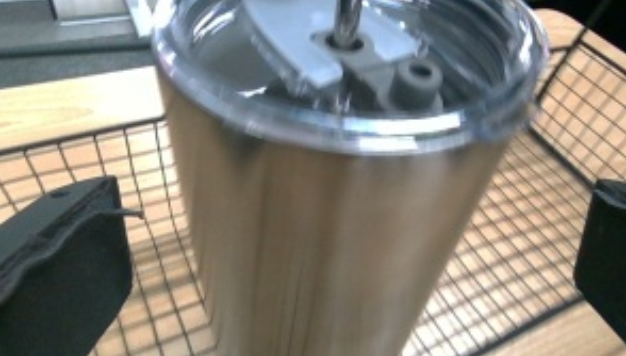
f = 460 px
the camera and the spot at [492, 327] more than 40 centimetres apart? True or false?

false

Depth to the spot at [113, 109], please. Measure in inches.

12.7 inches

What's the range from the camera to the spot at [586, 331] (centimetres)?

24.1 centimetres

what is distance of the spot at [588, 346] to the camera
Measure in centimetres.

23.5 centimetres

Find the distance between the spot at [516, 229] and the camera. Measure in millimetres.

286 millimetres

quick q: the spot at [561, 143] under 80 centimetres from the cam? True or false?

true

